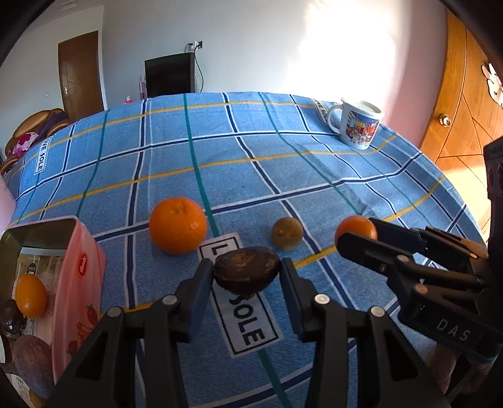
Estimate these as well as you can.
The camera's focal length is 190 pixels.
If the robot grabbed the small orange fruit at (x=177, y=224) when it meant to grab the printed mug at (x=360, y=118), did it err to the left or right?
(1) right
(2) left
2
Suppose a calibration error shifted a marker from the printed mug at (x=360, y=118) to the small orange fruit at (x=177, y=224). In which direction is the shift, left or right?
(1) left
(2) right
1
If a scanner read this picture from top to bottom, which of the dark brown fruit at (x=245, y=271) or the printed mug at (x=360, y=118) would get scanned last?
(1) the printed mug
(2) the dark brown fruit
2
